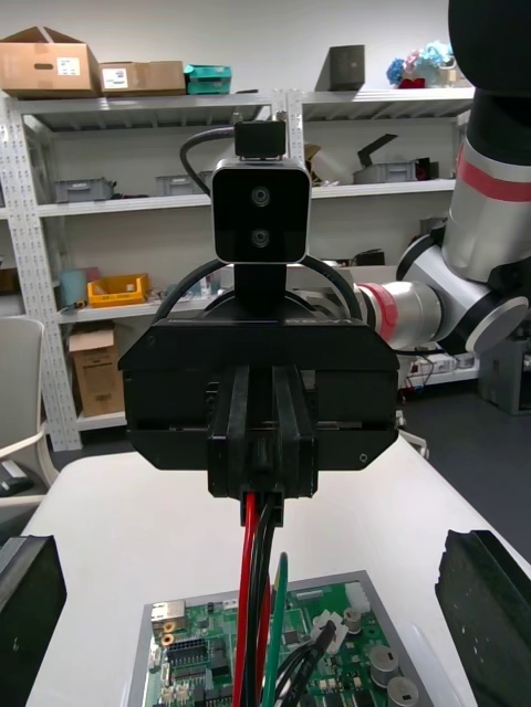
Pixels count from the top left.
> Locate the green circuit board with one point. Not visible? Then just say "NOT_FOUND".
[210, 652]
